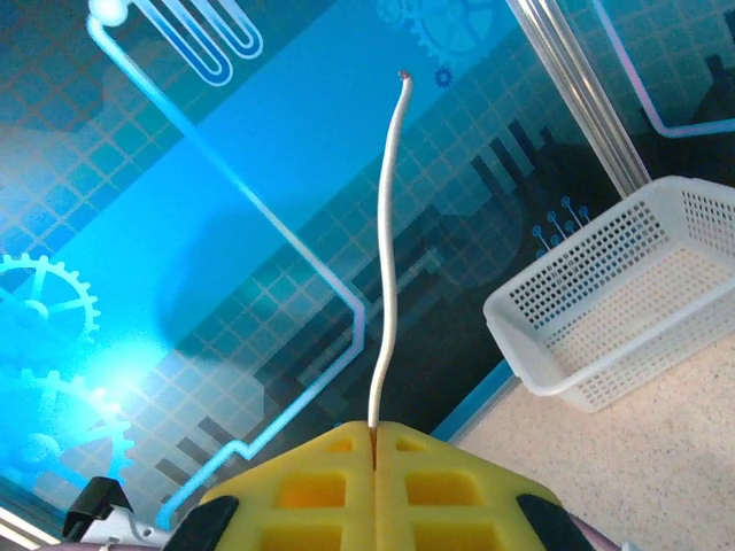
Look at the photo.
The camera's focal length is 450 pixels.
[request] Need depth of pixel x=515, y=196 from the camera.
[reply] Approximately 29.1 inches
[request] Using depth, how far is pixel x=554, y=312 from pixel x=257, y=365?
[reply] Approximately 19.0 inches
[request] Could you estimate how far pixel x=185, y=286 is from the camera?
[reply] Approximately 24.3 inches
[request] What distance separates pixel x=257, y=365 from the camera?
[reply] Approximately 26.3 inches
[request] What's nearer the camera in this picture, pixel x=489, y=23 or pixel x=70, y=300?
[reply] Pixel x=70, y=300
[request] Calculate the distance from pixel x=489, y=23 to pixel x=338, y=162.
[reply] Approximately 12.4 inches
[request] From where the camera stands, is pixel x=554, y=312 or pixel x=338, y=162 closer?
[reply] Pixel x=338, y=162
